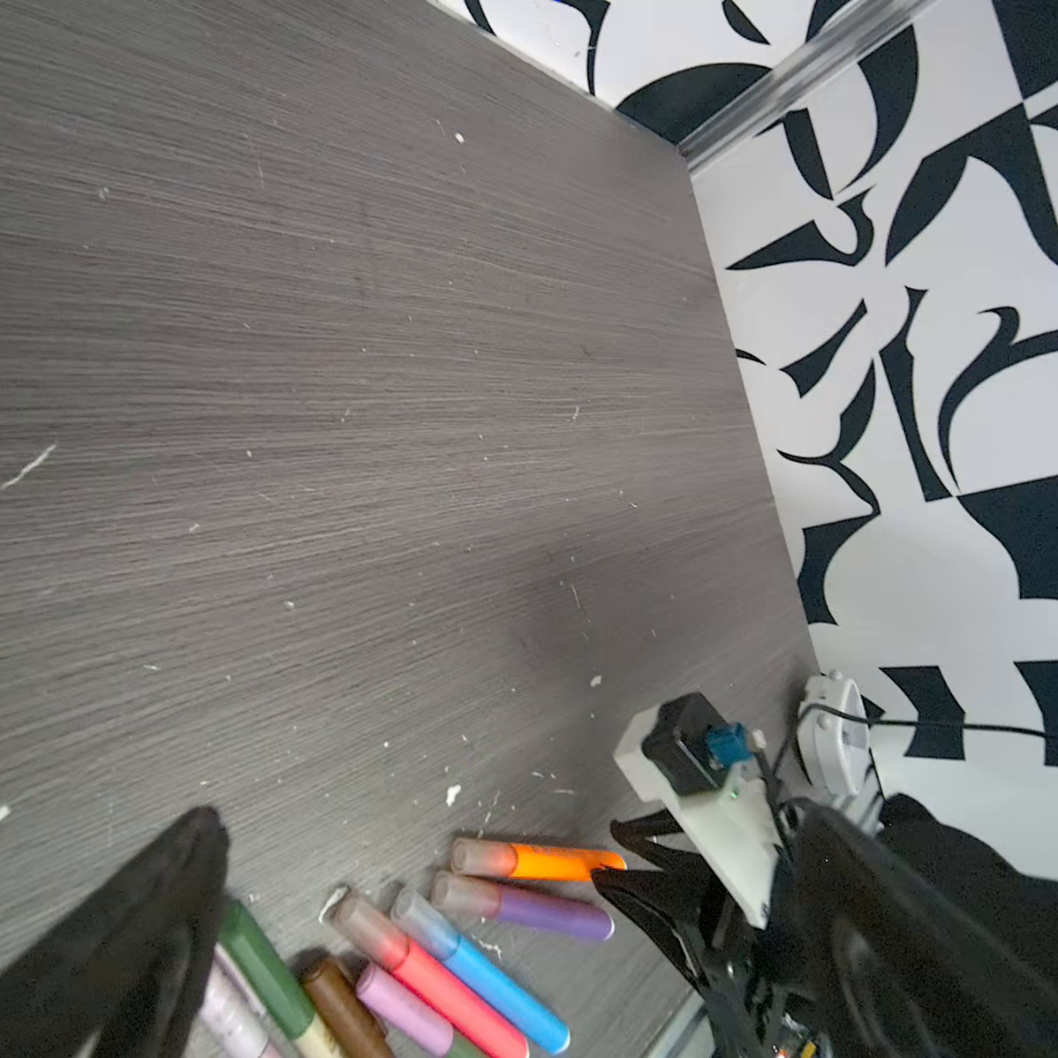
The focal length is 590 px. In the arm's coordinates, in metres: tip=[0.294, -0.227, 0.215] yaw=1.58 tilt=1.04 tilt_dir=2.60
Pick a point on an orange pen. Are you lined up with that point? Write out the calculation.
Orange pen: at (479, 858)
Going straight down, the gripper lands at: (159, 788)
Gap right in the picture ≈ 0.162 m
Gap up in the picture ≈ -0.039 m
Picture right, in the arm's axes = (cos(yaw), sin(yaw)) = (cos(1.58), sin(1.58)) = (-0.009, 1.000)
Picture up, in the arm's axes = (-sin(yaw), cos(yaw)) = (-1.000, -0.009)
Move = gap right × picture right + gap up × picture up = 0.162 × (-0.009, 1.000) + (-0.039) × (-1.000, -0.009) = (0.038, 0.162) m
Target = tip + move = (0.294, -0.227) + (0.038, 0.162) = (0.332, -0.065) m
Length of the move = √(0.038² + 0.162²) = 0.166 m
Lined up (within 0.02 m)? 0.166 ≥ 0.02, so no
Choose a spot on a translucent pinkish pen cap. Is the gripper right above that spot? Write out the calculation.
Translucent pinkish pen cap: at (362, 925)
Going straight down, the gripper lands at: (159, 788)
Gap right in the picture ≈ 0.089 m
Gap up in the picture ≈ -0.056 m
Picture right, in the arm's axes = (cos(yaw), sin(yaw)) = (cos(1.58), sin(1.58)) = (-0.009, 1.000)
Picture up, in the arm's axes = (-sin(yaw), cos(yaw)) = (-1.000, -0.009)
Move = gap right × picture right + gap up × picture up = 0.089 × (-0.009, 1.000) + (-0.056) × (-1.000, -0.009) = (0.055, 0.090) m
Target = tip + move = (0.294, -0.227) + (0.055, 0.090) = (0.349, -0.137) m
Length of the move = √(0.055² + 0.090²) = 0.105 m
Lined up (within 0.02 m)? 0.105 ≥ 0.02, so no
